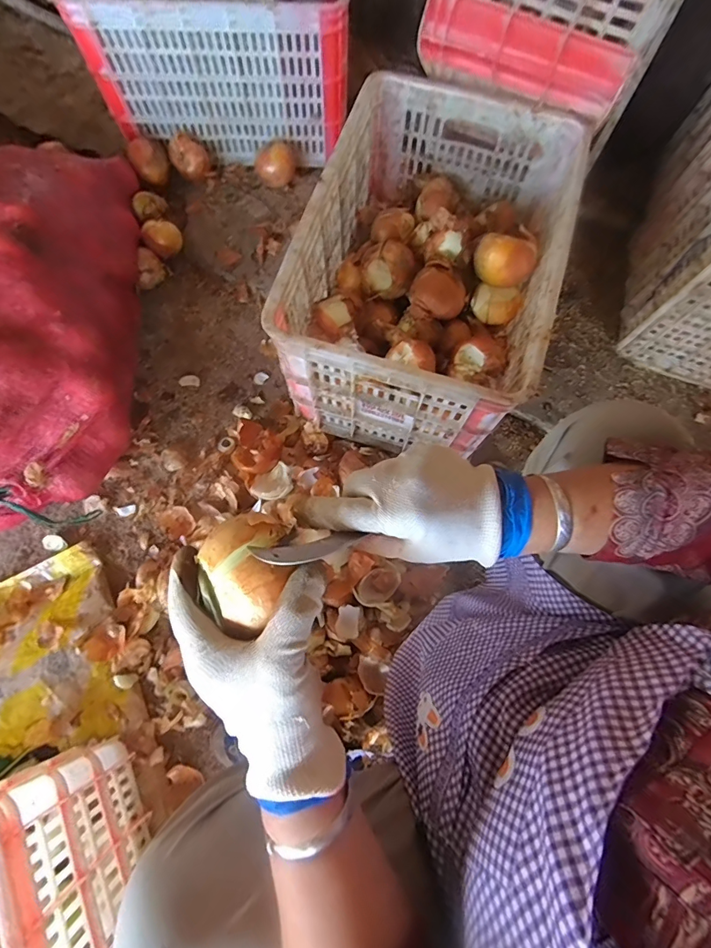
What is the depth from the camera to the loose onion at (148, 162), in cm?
91.2
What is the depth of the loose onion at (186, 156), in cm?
93.6
